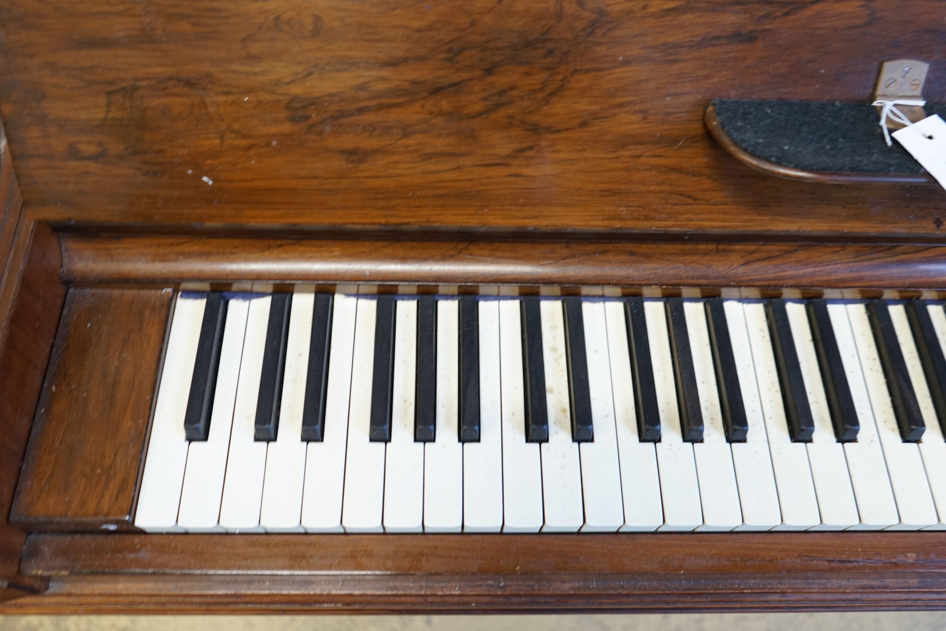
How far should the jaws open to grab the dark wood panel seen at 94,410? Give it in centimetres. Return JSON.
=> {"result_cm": 6.5}
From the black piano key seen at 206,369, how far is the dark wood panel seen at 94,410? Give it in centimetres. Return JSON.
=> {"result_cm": 6.9}
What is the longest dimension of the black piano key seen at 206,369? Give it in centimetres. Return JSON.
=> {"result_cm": 9.2}
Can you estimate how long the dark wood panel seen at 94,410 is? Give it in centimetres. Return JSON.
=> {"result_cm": 14.7}
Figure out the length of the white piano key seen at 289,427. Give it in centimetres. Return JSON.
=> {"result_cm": 14.9}
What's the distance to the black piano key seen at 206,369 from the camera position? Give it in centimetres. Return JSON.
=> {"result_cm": 50.0}
